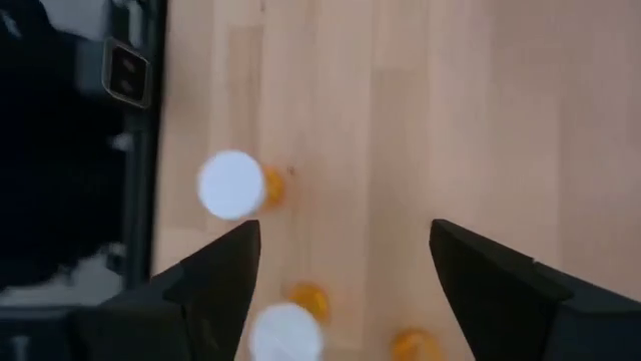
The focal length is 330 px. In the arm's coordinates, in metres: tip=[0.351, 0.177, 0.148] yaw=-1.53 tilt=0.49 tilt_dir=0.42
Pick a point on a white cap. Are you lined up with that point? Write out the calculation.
White cap: at (232, 194)
Where the gripper would land: (369, 220)
Offset right in the image ≈ -0.082 m
Offset up in the image ≈ 0.017 m
Image right, in the arm's axes = (cos(yaw), sin(yaw)) = (cos(-1.53), sin(-1.53)) = (0.041, -0.999)
Image up, in the arm's axes = (-sin(yaw), cos(yaw)) = (0.999, 0.041)
Move = offset right × image right + offset up × image up = -0.082 × (0.041, -0.999) + 0.017 × (0.999, 0.041) = (0.014, 0.083) m
Goal = tip + move = (0.351, 0.177) + (0.014, 0.083) = (0.365, 0.260) m
Distance to move = √(0.014² + 0.083²) = 0.084 m
Lined up (within 0.02 m)? 0.084 ≥ 0.02, so no
